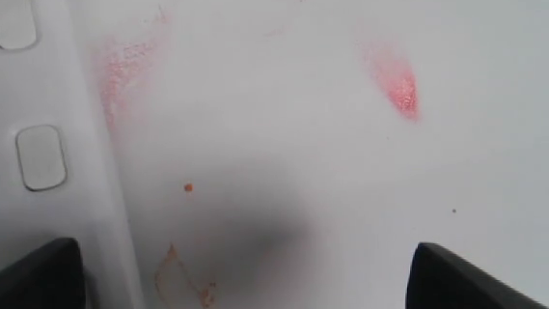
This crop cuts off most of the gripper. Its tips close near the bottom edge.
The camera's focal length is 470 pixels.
Q: How far are the gripper fingertips from the switch near (12, 9)?
A: 105 millimeters
